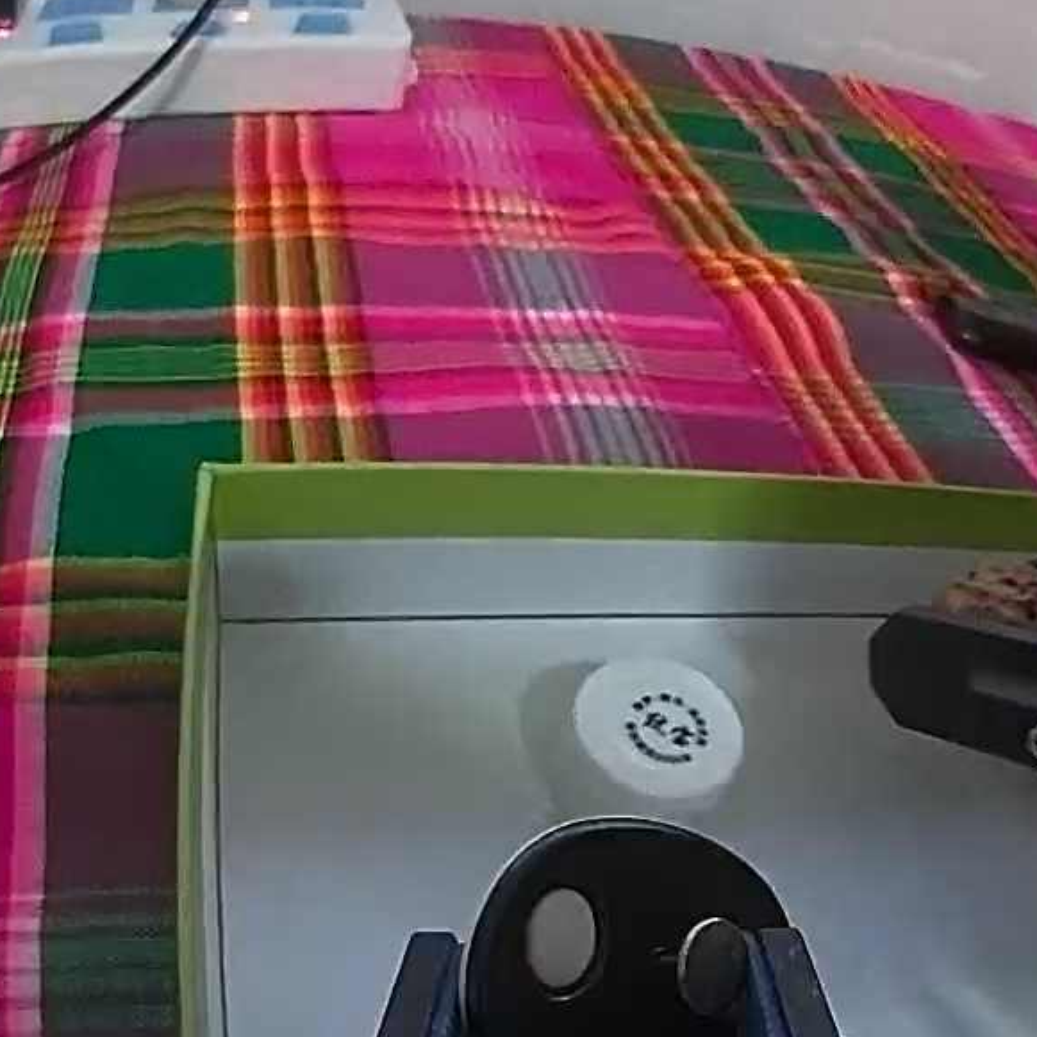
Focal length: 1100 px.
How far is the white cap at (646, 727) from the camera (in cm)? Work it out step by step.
Real size: about 2.6 cm
Edge pixels: (573, 727), (743, 727)
Apparent size = 743 - 573 = 170 px
Distance = focal length * real size / apparent size = 1100 * 2.6 / 170 = 16.8 cm
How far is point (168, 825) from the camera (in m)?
0.15
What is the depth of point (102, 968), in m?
0.14
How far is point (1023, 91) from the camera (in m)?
0.51
